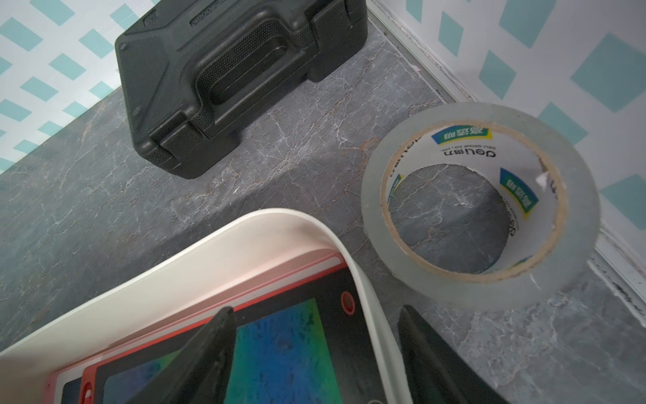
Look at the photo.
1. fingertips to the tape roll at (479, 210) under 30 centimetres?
Yes.
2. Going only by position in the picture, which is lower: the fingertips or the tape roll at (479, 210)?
The fingertips.
